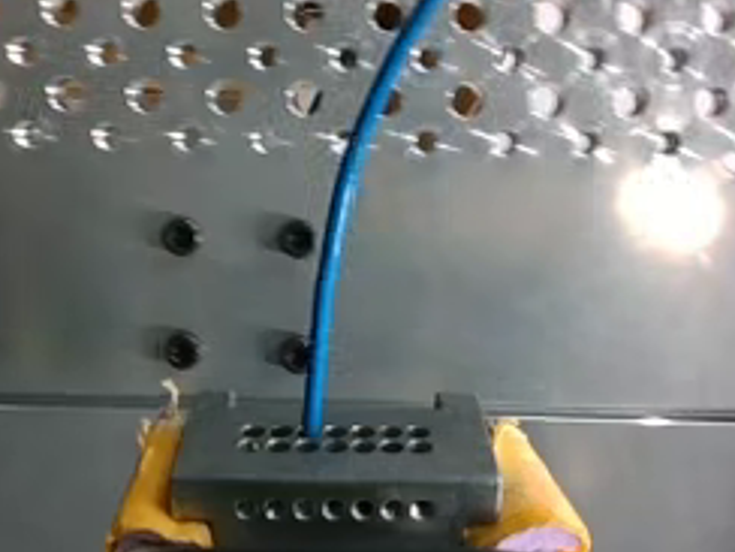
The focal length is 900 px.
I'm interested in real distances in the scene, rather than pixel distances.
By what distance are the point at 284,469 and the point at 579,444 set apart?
0.151 m

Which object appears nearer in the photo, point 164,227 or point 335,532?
point 335,532

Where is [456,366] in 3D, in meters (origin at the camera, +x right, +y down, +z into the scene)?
(0.024, 0.024, 0.241)

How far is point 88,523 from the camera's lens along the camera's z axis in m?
0.244

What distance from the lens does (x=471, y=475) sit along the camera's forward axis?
0.112m

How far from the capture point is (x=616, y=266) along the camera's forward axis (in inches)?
9.37

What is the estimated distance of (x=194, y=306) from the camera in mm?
236

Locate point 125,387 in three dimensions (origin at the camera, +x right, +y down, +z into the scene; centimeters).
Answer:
(-6.5, 3.0, 23.9)

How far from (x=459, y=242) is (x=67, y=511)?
129mm

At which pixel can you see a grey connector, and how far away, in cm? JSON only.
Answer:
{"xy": [332, 466], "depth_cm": 11.2}

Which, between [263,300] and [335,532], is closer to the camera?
[335,532]

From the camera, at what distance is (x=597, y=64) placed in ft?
0.754

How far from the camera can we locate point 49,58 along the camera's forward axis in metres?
0.225

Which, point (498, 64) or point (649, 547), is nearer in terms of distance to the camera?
point (498, 64)

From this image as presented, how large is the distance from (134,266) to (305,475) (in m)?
0.138

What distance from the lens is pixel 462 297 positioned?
238 millimetres

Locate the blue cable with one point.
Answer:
(341, 200)

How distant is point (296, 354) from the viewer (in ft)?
0.780

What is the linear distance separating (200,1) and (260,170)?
1.69 inches
